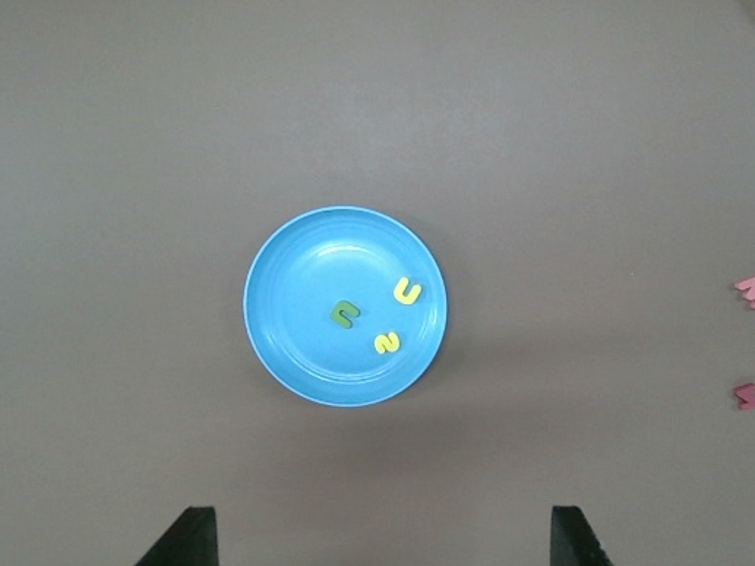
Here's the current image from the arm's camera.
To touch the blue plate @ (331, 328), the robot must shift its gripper 8.1cm to the left, 0.3cm up and 41.0cm forward.
